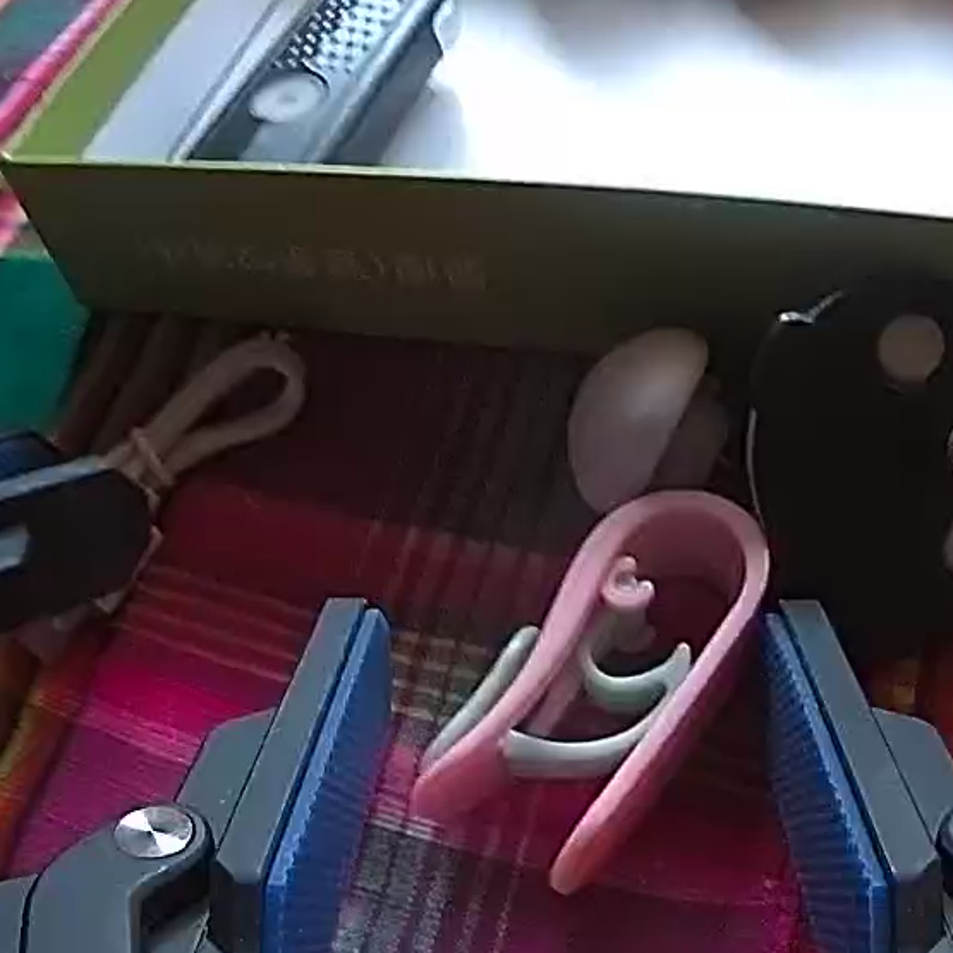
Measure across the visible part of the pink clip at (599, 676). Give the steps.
Physical size ≈ 2.1 cm
Edges: (538, 630), (688, 745)
Apparent size = sqrt((688 - 538)^2 + (745 - 630)^2) = 189 px
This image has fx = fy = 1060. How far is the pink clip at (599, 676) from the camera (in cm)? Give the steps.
Distance = focal length * physical size / apparent size = 1060 * 2.1 / 189 = 11.8 cm
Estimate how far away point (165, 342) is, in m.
0.17
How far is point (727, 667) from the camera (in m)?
0.12
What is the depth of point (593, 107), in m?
0.20
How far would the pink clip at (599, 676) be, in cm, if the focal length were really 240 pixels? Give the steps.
Distance = focal length * physical size / apparent size = 240 * 2.1 / 189 = 2.7 cm
